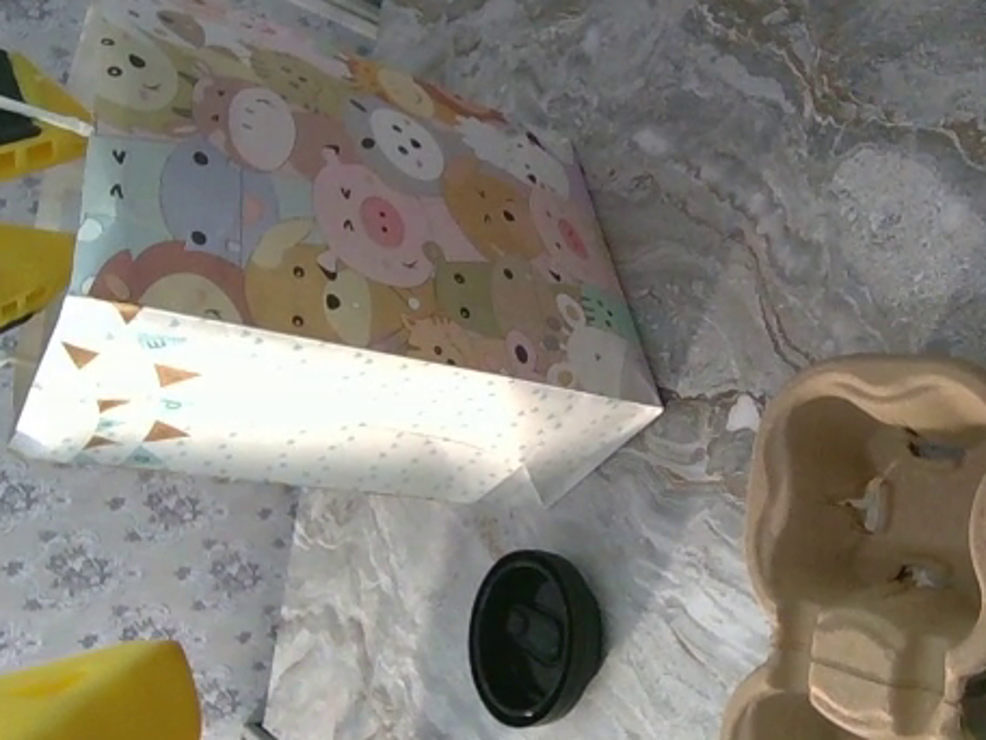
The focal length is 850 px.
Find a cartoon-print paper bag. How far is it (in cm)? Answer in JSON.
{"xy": [344, 280], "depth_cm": 33.6}
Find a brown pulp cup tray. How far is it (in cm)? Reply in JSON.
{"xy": [896, 474], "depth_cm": 32.8}
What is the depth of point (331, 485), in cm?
42.5
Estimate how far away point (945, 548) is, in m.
0.307
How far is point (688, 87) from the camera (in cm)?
47.1
